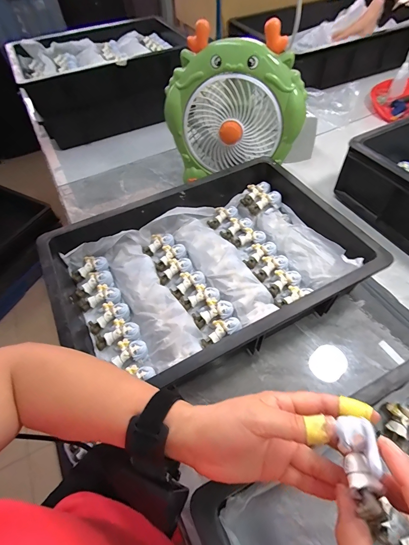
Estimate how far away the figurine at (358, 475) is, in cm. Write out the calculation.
Opposite edges: (344, 416), (376, 537)
Physical size: about 8.5 cm
Apparent size = sqrt((376 - 344)^2 + (537 - 416)^2) = 125 px
Focal length: about 290 px
Depth = focal length * physical size / apparent size = 290 * 8.5 / 125 = 19.7 cm
